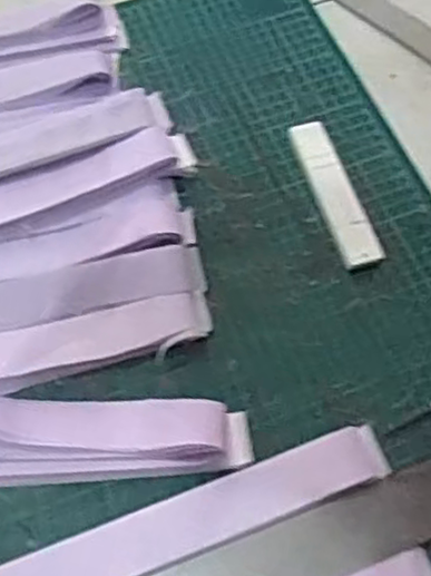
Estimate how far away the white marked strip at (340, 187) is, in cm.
56.0
